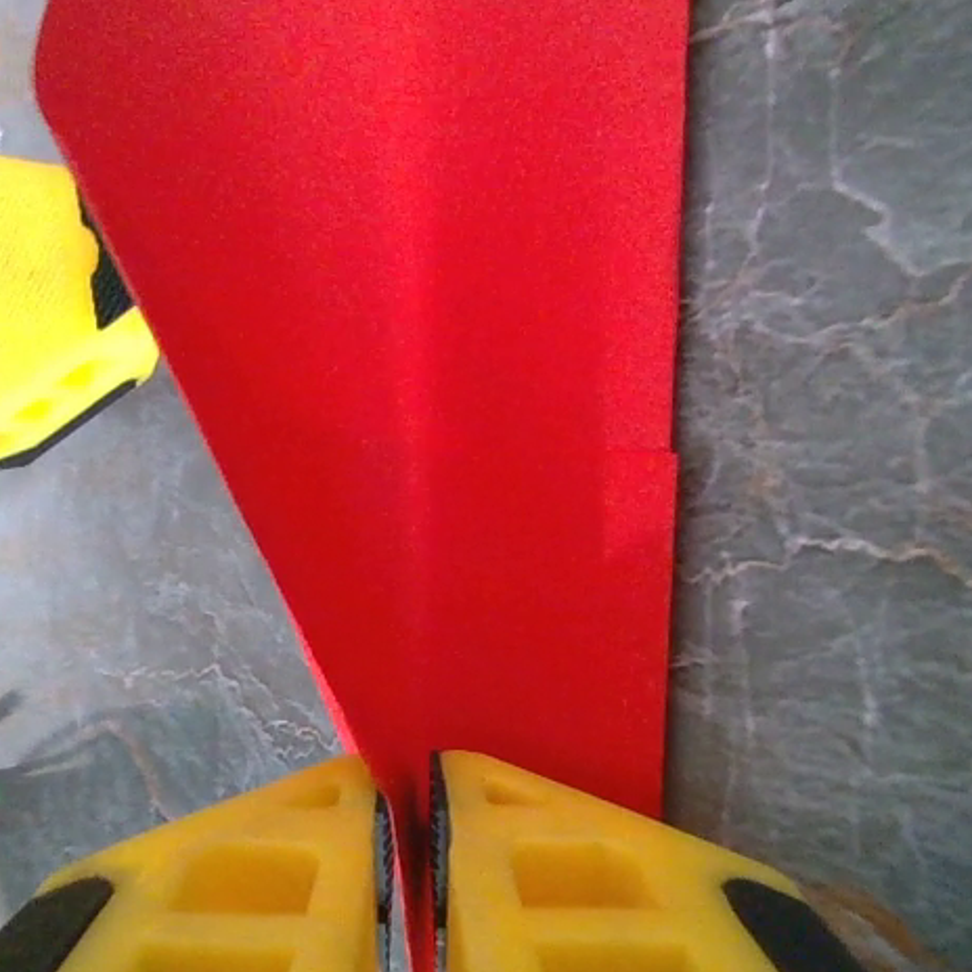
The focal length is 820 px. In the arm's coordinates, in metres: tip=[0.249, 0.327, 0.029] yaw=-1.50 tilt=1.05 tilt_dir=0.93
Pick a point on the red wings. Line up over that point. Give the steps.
Red wings: at (447, 344)
Going straight down, the gripper lands at: (421, 790)
Gap right in the picture ≈ 0.004 m
Gap up in the picture ≈ 0.052 m
Picture right, in the arm's axes = (cos(yaw), sin(yaw)) = (cos(-1.50), sin(-1.50)) = (0.071, -0.997)
Picture up, in the arm's axes = (-sin(yaw), cos(yaw)) = (0.997, 0.071)
Move = gap right * picture right + gap up * picture up = 0.004 * (0.071, -0.997) + 0.052 * (0.997, 0.071) = (0.052, 0.000) m
Goal = tip + move = (0.249, 0.327) + (0.052, 0.000) = (0.301, 0.327) m
Length of the move = sqrt(0.052^2 + 0.000^2) = 0.052 m
Lined up already (within 0.02 m)? 0.052 >= 0.02, so no
